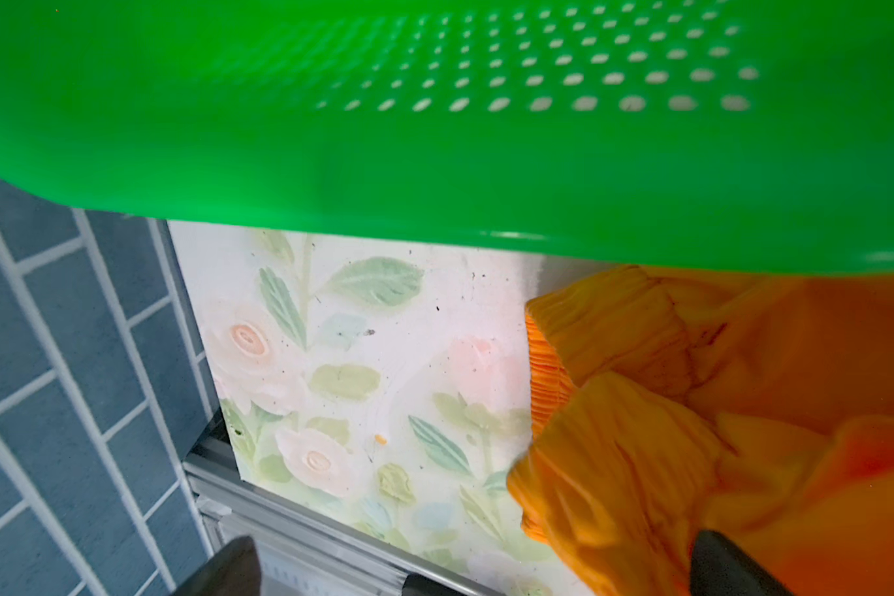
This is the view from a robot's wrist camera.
<question>How far is the green basket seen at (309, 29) in front of your fingers, counting only the direction they point?</question>
<answer>0.103m</answer>
<question>wrist camera vertical offset from the gripper axis to the green basket</question>
<answer>up by 0.096m</answer>
<question>Give the horizontal offset in the image from the fingertips to the green basket.</question>
<answer>left by 0.051m</answer>
